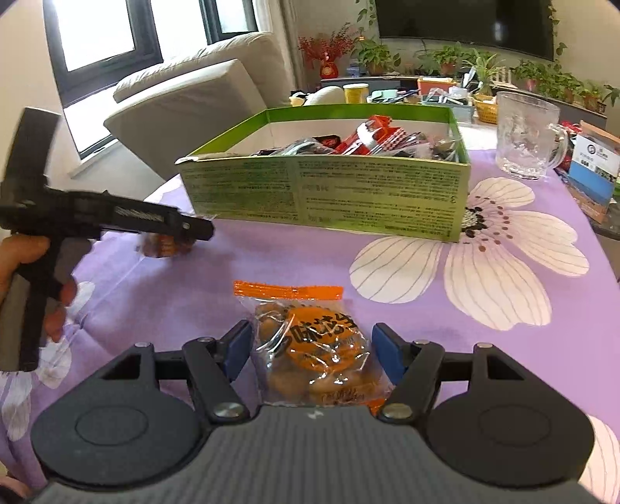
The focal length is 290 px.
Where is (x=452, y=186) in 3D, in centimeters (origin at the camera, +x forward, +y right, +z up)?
(19.1, 10.2, 5.2)

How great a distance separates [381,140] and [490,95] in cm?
114.6

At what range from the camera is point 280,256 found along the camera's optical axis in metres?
0.24

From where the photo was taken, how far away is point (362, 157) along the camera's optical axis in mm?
204

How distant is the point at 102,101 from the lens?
0.96m

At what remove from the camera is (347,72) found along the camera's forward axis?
213.0 cm

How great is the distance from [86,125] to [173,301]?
4.463 ft

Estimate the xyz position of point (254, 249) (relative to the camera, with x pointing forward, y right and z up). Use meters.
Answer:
(0.250, -0.052, 0.007)

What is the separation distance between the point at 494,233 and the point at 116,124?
3.261ft

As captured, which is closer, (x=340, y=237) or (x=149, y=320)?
(x=149, y=320)

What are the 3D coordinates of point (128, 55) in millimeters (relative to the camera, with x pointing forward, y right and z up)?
(969, -953, 1038)

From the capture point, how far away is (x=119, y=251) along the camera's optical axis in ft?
0.93

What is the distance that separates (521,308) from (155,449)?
207mm

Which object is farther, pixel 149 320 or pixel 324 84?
pixel 324 84

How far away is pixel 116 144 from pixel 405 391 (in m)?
1.43

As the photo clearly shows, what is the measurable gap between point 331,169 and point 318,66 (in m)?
2.53

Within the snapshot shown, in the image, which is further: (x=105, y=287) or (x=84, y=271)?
(x=84, y=271)

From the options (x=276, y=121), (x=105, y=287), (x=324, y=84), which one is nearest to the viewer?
(x=105, y=287)

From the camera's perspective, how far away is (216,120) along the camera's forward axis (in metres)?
0.65

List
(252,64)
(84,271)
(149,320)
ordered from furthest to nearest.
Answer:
(252,64)
(84,271)
(149,320)

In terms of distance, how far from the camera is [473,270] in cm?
19.1

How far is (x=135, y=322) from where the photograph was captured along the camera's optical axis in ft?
0.64

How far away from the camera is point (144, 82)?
0.63 m
